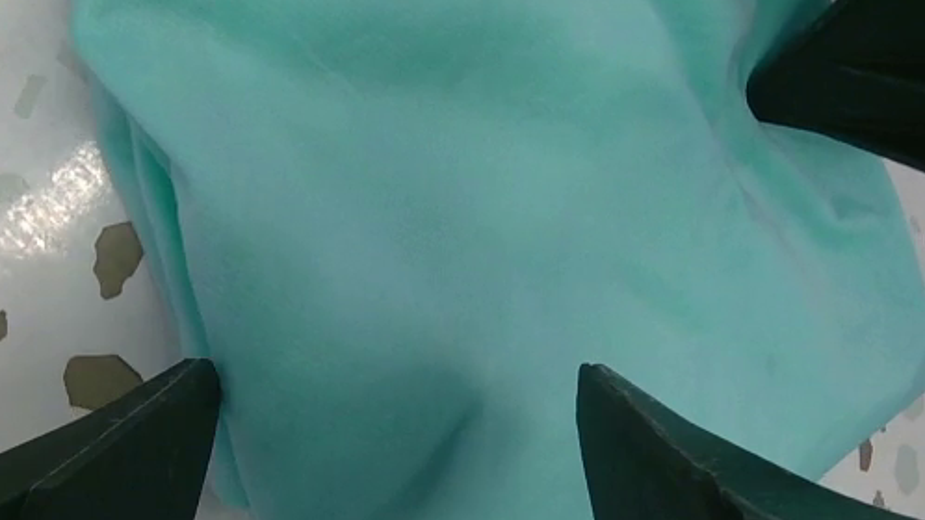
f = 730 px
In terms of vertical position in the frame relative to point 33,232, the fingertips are further down.
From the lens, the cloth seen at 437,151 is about 17.7 cm away.
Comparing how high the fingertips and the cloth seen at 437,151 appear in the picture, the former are lower.
